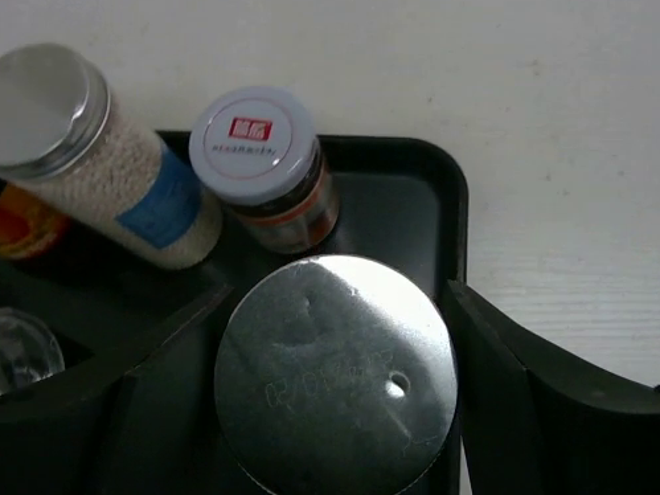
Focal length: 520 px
How much more distant than the spot at pixel (216, 131) is the spot at pixel (545, 76)?
a: 4.6 cm
b: 9.0 cm
-> b
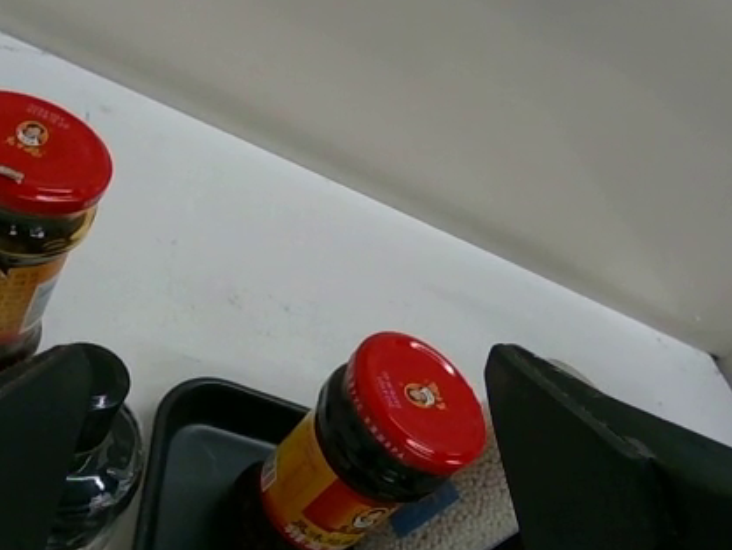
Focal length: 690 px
How much more distant than the spot at pixel (142, 365) is the spot at pixel (268, 198)?
a: 19.4 cm
b: 10.5 cm
c: 3.0 cm
d: 5.6 cm
-> a
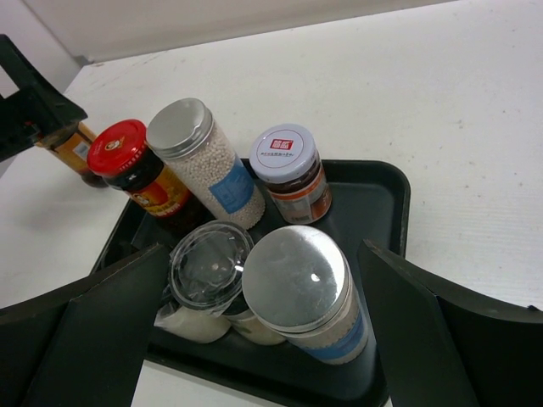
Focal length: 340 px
How much more distant than the spot at pixel (270, 147) is the spot at pixel (217, 20)?
a: 32.5 cm
b: 18.8 cm
-> a
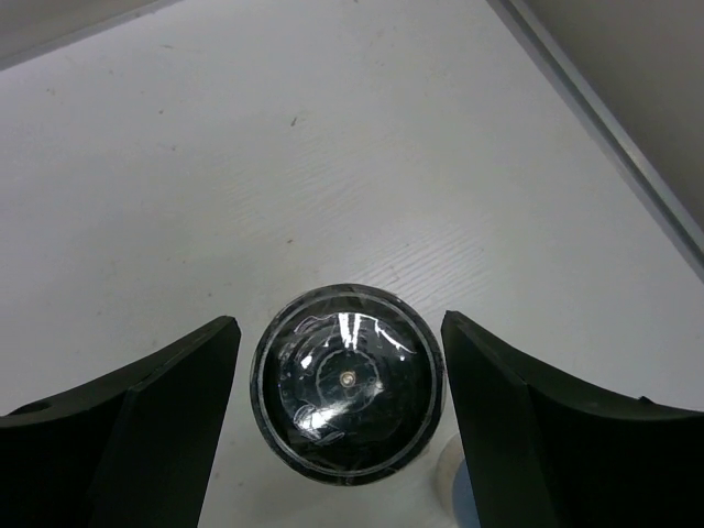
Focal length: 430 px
How much more distant than the spot at pixel (460, 296) is the spot at pixel (514, 96)?
a: 4.4 cm
b: 2.0 cm
c: 3.0 cm
d: 6.6 cm
-> a
